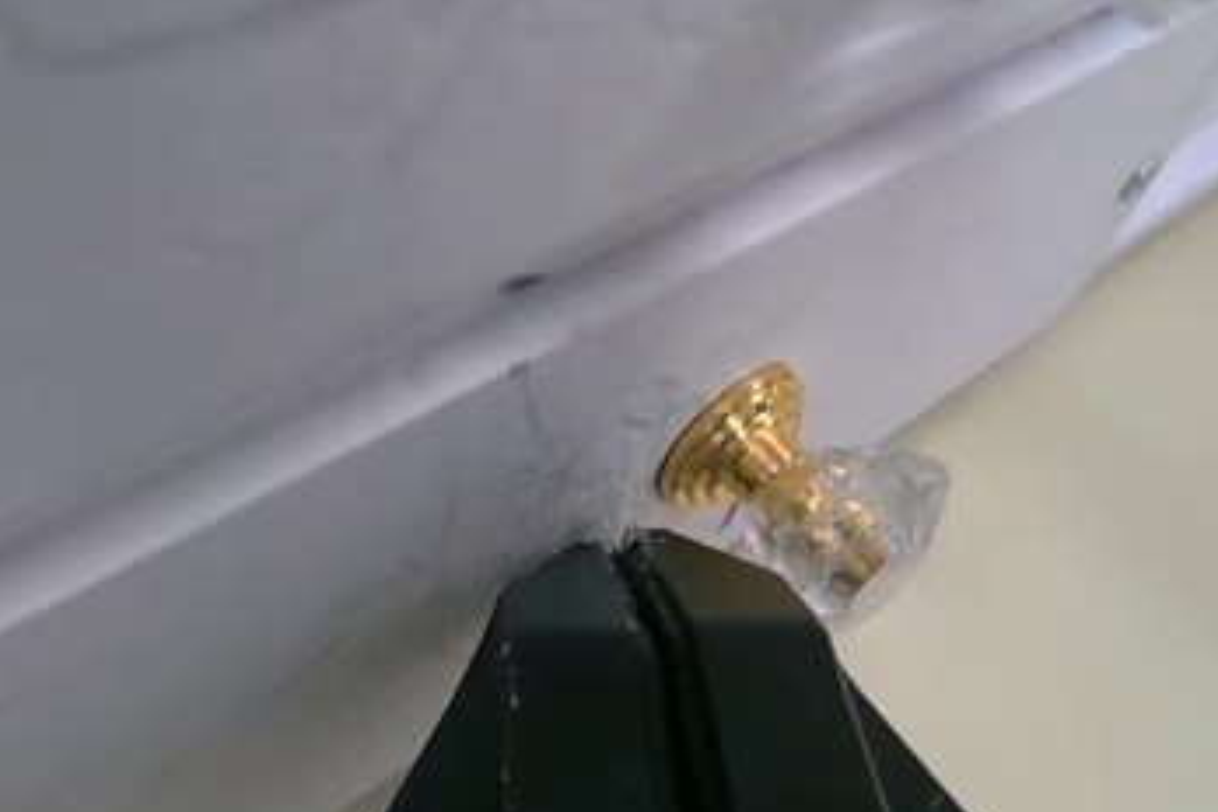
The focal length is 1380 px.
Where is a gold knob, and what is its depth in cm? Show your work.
Location: (740, 442)
Endpoints: (708, 410), (913, 564)
Size in pixels = sqrt((913 - 708)**2 + (564 - 410)**2) = 256 px
Actual size ~ 1.8 cm
Depth = focal length * actual size / size in pixels = 1380 * 1.8 / 256 = 9.7 cm
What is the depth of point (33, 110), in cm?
4.6
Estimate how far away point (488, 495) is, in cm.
8.1
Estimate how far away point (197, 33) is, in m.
0.048
